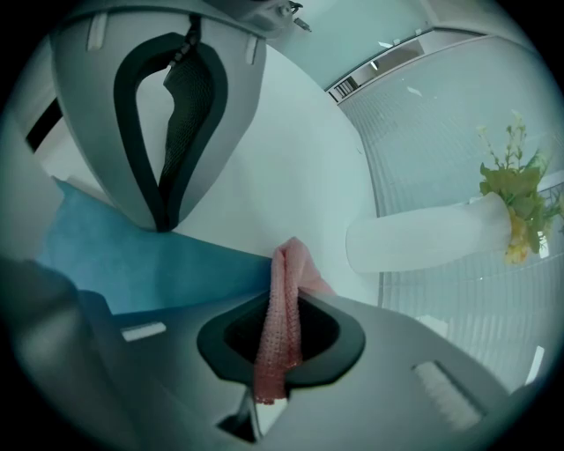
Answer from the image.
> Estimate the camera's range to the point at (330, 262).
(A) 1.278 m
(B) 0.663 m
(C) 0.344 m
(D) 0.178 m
D
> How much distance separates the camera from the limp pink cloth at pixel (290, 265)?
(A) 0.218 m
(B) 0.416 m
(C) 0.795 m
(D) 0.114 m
D
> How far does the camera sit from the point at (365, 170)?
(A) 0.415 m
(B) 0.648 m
A
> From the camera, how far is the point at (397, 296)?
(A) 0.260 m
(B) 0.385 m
A
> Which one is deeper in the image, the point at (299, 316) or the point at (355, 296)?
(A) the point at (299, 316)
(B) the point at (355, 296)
B
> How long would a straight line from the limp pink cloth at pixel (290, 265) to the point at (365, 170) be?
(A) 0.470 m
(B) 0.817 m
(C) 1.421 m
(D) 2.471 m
A
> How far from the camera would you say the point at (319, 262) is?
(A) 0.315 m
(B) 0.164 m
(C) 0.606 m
B
